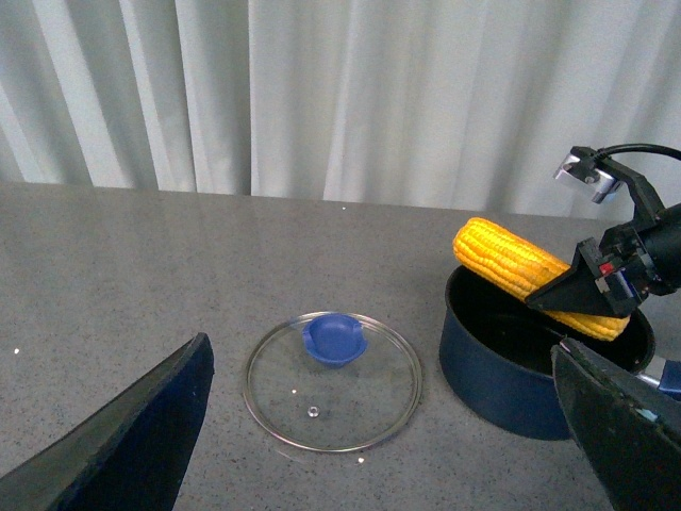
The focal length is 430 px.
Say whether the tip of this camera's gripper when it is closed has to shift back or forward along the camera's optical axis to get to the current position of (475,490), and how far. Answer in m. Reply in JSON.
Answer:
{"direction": "forward", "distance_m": 0.217}

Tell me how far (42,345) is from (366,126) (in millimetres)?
524

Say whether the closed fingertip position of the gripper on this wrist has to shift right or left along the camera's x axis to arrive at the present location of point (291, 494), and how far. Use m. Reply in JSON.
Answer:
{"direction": "left", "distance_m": 0.045}

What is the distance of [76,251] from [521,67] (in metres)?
0.693

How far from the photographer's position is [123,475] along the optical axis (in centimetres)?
6.7

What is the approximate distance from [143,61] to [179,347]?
0.445 meters

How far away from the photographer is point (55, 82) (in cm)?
70.9

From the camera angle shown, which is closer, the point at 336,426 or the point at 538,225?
the point at 336,426

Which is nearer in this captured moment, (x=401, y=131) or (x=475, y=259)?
(x=475, y=259)

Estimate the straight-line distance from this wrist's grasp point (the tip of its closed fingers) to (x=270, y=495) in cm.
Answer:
26.5

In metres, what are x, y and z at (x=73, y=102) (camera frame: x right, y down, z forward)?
(-0.438, -0.263, 0.693)

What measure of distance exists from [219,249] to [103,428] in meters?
0.561

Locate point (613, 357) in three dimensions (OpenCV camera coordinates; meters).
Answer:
(0.247, 0.085, 0.378)

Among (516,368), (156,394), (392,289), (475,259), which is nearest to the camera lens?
(156,394)

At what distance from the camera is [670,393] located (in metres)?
0.312

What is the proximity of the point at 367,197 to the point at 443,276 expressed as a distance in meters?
0.251

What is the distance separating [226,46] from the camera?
0.633 m

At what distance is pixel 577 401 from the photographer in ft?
0.295

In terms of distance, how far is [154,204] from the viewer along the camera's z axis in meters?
0.734

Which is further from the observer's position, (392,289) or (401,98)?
(401,98)

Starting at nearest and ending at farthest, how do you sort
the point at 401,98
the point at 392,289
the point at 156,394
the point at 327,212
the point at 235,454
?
the point at 156,394 → the point at 235,454 → the point at 392,289 → the point at 401,98 → the point at 327,212

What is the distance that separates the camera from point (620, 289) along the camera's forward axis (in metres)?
0.291

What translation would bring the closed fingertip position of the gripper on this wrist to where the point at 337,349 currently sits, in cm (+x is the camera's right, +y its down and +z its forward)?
(-1.0, 5.7, 27.9)

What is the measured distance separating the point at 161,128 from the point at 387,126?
369 mm

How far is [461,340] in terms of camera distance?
35.7 centimetres

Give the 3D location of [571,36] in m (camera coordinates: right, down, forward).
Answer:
(0.316, -0.306, 0.571)

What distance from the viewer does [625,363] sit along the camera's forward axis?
35.4cm
